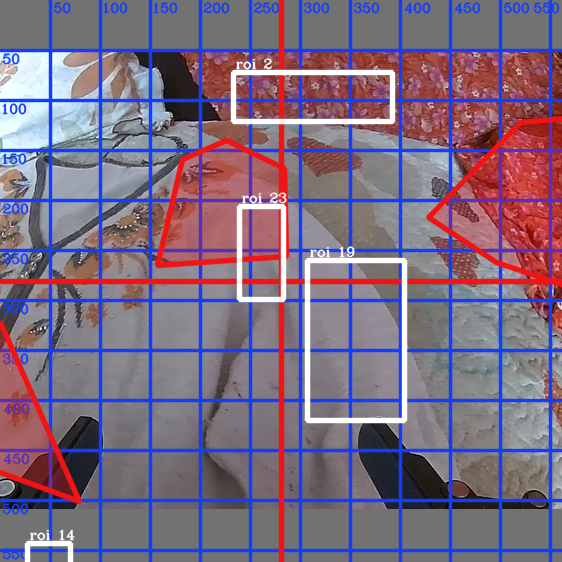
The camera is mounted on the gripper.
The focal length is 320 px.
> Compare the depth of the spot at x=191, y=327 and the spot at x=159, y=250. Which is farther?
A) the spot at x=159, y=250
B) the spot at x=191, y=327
A
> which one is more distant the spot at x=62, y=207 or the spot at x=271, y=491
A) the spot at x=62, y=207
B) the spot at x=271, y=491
A
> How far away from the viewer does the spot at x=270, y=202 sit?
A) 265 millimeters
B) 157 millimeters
A
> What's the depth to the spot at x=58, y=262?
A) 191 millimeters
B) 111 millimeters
A
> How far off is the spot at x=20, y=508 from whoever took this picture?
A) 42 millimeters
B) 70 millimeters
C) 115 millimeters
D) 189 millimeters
A
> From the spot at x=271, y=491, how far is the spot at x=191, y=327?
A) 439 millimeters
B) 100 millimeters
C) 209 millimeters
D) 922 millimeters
B
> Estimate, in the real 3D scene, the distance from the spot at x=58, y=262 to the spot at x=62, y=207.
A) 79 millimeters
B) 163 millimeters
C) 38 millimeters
A
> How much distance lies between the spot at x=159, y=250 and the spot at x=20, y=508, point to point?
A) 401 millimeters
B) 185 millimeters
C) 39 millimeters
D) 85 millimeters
B
